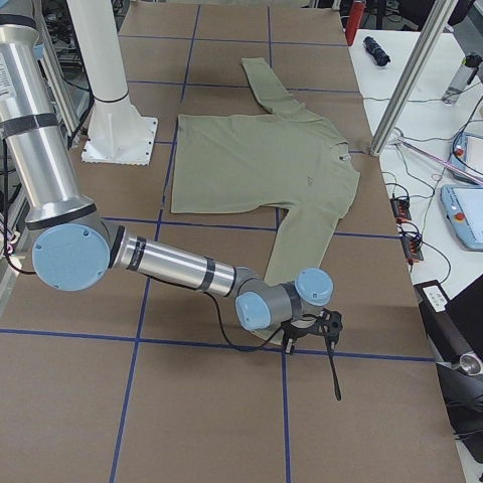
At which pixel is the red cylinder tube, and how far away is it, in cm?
(354, 18), 197.8 cm
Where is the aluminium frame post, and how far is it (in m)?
(426, 41), 1.073 m
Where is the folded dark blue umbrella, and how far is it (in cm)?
(377, 52), 199.9 cm
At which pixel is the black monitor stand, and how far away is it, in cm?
(477, 411), 97.4 cm
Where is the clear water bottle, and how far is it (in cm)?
(461, 79), 183.4 cm
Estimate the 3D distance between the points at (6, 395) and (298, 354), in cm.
75.7
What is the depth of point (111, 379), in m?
0.959
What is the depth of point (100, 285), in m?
1.117
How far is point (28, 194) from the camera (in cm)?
60.1
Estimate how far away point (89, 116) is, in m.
1.396
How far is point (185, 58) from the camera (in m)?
1.849
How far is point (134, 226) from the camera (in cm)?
124.6
